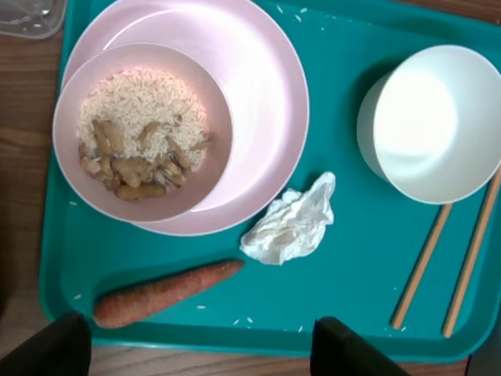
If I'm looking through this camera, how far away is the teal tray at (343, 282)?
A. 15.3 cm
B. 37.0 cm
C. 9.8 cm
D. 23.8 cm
B
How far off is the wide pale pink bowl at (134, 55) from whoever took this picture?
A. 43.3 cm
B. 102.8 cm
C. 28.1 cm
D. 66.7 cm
C
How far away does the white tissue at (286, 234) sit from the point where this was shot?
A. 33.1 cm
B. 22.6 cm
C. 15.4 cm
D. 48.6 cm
A
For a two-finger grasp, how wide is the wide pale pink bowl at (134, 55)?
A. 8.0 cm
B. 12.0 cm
B
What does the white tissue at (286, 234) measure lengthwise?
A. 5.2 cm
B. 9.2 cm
B
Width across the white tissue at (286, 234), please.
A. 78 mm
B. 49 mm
B
